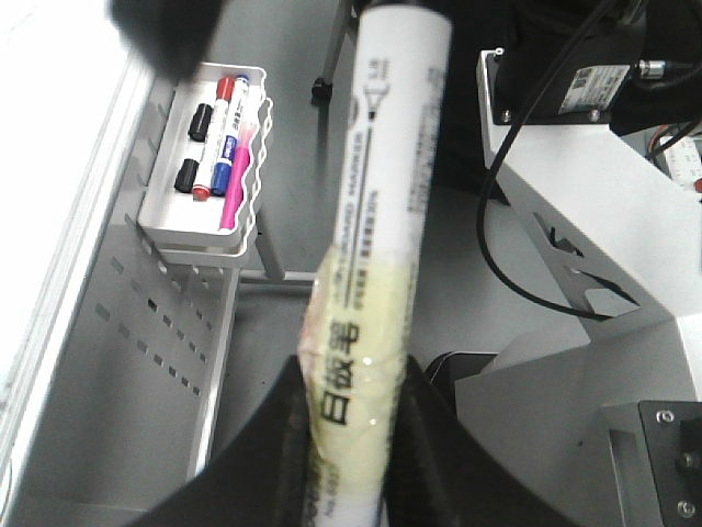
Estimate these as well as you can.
[INFO] camera depth of the spot at pixel 270,334: 1177 millimetres
[INFO] range to the spot at pixel 40,250: 280 millimetres
[INFO] lens-to-spot at pixel 546,305 distance: 518 millimetres
[INFO] the spot at pixel 406,118 depth value: 92 millimetres
[INFO] nearer to lens (the spot at pixel 597,195 / the spot at pixel 343,411): The spot at pixel 343,411
[INFO] 3D distance between the spot at pixel 270,334 and the spot at pixel 613,178: 862 millimetres
[INFO] the spot at pixel 613,178 distance from lens: 454 millimetres
